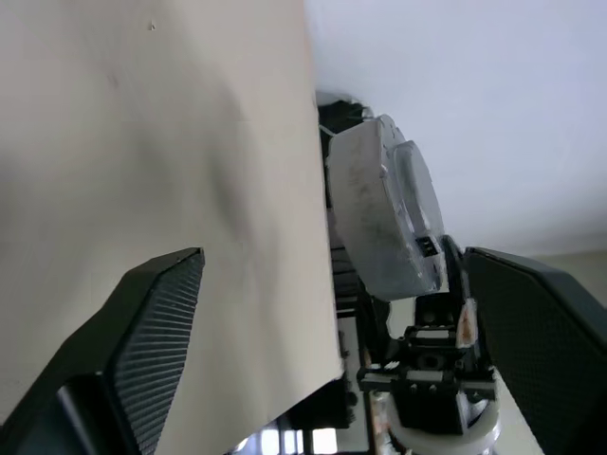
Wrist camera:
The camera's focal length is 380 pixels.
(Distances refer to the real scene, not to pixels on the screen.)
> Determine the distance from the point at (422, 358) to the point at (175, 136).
6.7 inches.
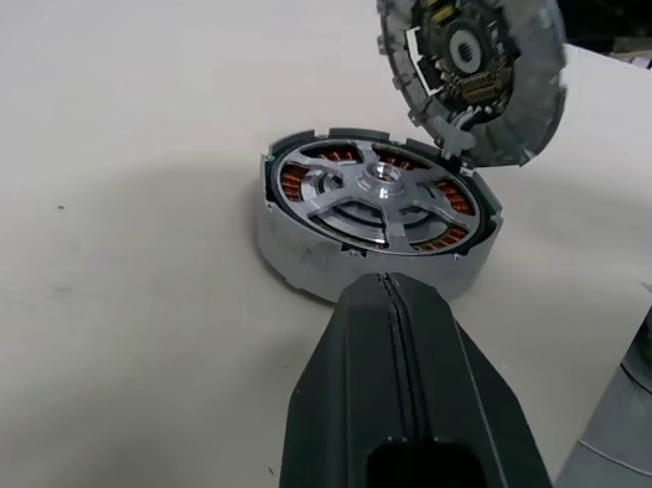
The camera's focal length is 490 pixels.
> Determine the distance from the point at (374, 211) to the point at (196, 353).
3.2 inches.
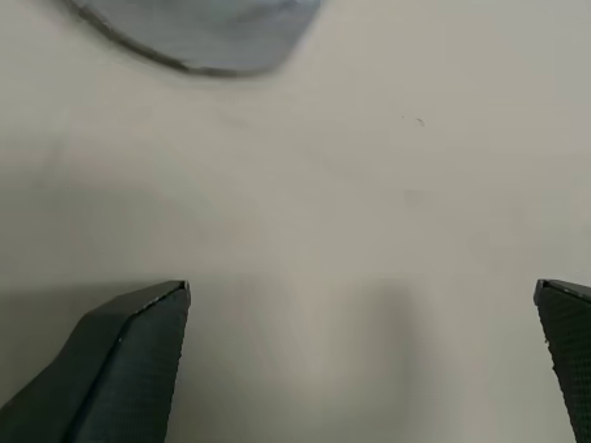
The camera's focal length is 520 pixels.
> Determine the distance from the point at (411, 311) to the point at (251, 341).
1.9 inches.
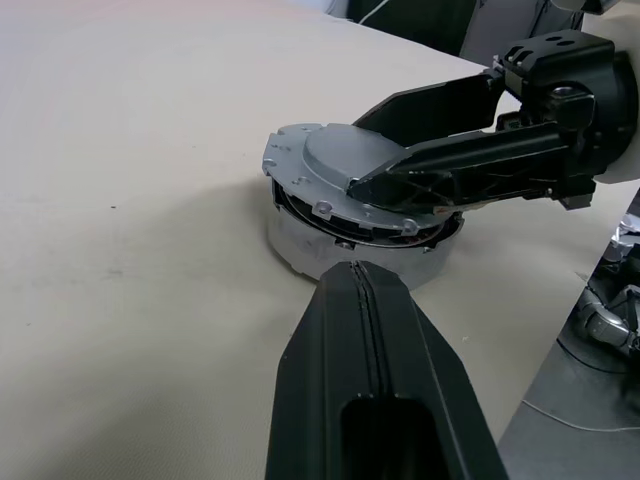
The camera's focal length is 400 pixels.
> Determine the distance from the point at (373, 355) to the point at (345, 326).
0.3 inches.
